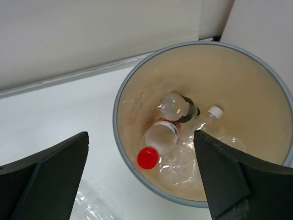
1. Is the surface at (143, 125) more distant from the camera than 280 mm? Yes or no?
yes
2. Report the depth value at the black-labelled bottle at pixel (176, 108). (in mm)
371 mm
3. Identify whichever of the surface at (47, 136) and the surface at (3, 168) lies farther from the camera.
the surface at (47, 136)
4. Is the surface at (41, 154) nearer to the camera than the surface at (202, 90), or the other way round?
the surface at (41, 154)
5. How far does the camera sit from the surface at (284, 50), in mm?
377 mm
6. Give me the depth of the surface at (238, 201). (in mm)
76 mm
